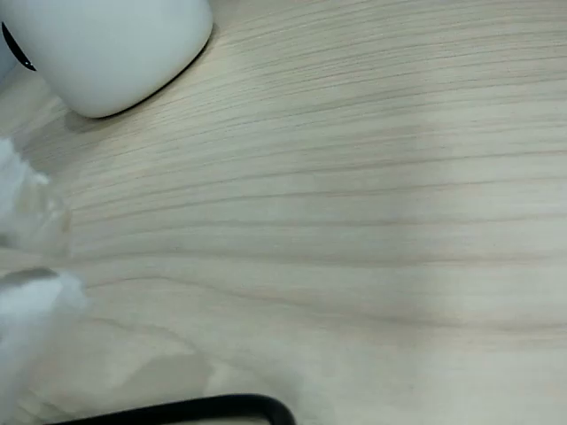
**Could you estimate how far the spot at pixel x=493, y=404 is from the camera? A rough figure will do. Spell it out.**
three inches

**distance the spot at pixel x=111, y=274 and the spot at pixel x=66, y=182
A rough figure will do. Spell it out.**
four inches

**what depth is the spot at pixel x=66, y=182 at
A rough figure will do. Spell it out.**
nine inches

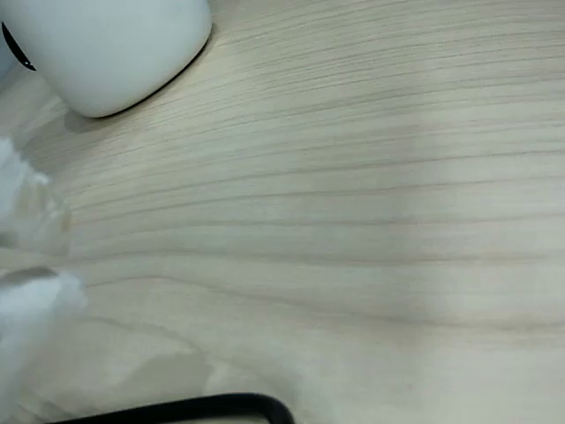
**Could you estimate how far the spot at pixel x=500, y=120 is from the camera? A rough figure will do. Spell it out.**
five inches

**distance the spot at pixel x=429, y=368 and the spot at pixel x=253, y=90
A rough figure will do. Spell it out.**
five inches

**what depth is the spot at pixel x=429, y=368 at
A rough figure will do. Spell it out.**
four inches

